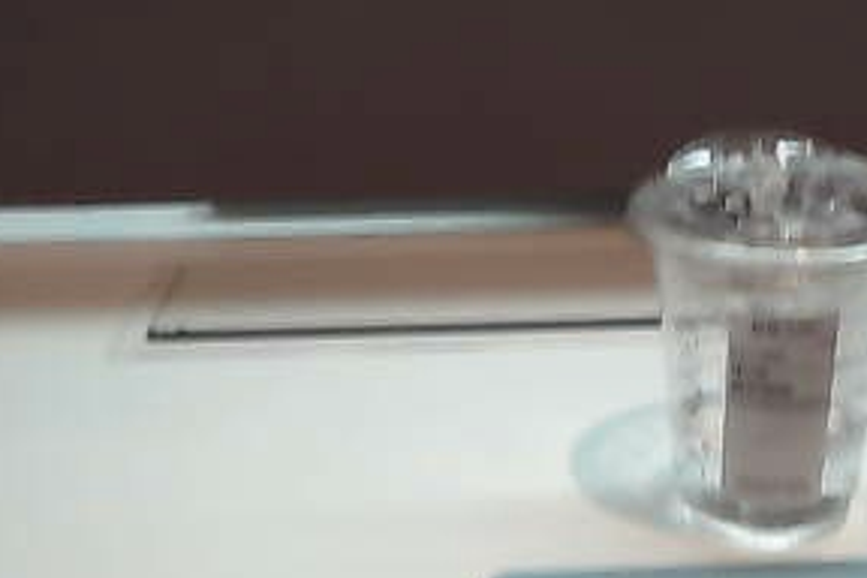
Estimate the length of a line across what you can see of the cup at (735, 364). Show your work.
Real size ≈ 12.8 cm
Edges: (689, 506), (809, 140)
Apparent size = √((809 - 689)² + (506 - 140)²) = 385 px
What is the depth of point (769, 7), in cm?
67.9
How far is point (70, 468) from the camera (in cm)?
51.6
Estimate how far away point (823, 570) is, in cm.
39.8
